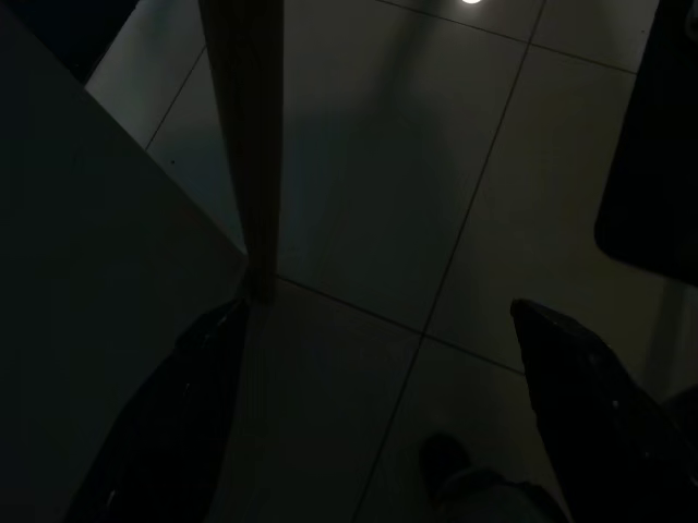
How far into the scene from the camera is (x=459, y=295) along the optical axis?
0.69m

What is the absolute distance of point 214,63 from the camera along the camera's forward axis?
0.25m

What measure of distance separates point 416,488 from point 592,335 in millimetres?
602

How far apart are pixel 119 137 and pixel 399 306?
17.97 inches

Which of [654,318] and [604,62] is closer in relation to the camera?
[654,318]

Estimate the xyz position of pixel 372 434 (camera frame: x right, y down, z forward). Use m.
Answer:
(0.035, 0.252, 0.637)

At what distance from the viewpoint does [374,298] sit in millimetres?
694

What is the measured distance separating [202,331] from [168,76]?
2.942 ft

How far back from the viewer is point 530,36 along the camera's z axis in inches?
32.43

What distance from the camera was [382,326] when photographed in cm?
68.1

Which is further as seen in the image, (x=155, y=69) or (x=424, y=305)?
(x=155, y=69)

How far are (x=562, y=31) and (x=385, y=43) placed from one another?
33.9 cm

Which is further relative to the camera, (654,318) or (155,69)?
(155,69)

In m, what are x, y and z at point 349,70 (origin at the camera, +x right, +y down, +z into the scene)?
(0.001, -0.368, 0.830)

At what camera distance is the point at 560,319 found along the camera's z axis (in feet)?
0.33

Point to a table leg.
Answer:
[244,143]

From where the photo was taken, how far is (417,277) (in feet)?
2.30

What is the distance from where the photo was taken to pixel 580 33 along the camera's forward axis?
2.703 feet
